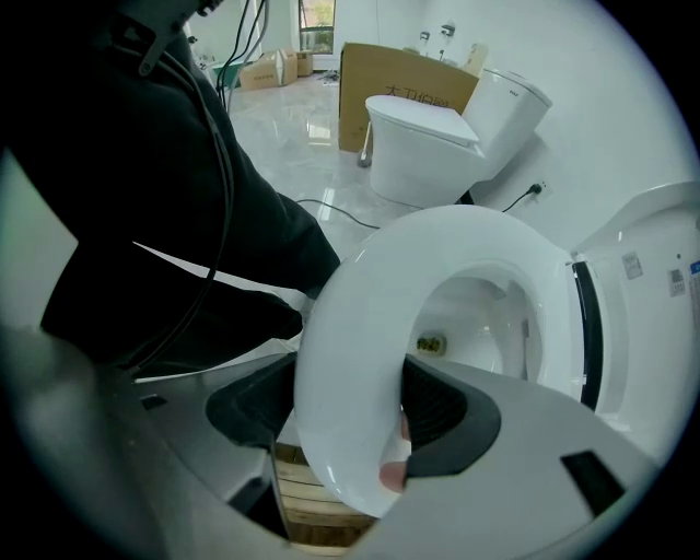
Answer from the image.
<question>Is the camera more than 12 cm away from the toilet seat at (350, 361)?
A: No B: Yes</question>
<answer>A</answer>
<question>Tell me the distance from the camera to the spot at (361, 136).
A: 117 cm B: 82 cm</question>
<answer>B</answer>
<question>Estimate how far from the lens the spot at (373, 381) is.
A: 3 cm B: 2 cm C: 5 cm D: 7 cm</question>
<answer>D</answer>
